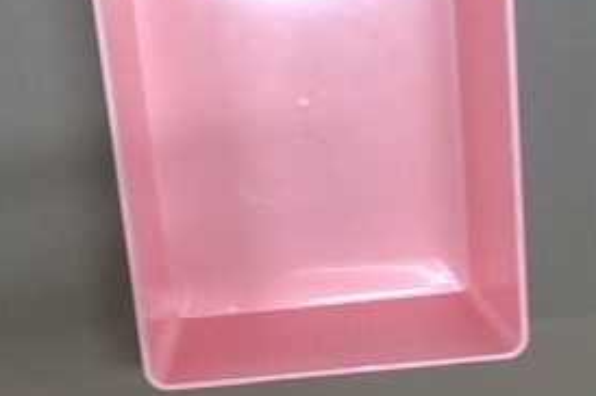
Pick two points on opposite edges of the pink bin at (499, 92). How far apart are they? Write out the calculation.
Real size: about 24.3 cm
Edges: (112, 136), (516, 85)
Size in the image = sqrt((516 - 112)^2 + (136 - 85)^2) = 407 px
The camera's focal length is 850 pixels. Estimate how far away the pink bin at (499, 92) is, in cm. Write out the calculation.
Depth = focal length * real size / size in the image = 850 * 24.3 / 407 = 50.7 cm
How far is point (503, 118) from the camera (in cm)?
51.0
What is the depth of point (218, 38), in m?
0.591
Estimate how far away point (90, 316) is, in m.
0.637
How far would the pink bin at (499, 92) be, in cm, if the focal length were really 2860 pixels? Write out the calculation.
Depth = focal length * real size / size in the image = 2860 * 24.3 / 407 = 170.8 cm
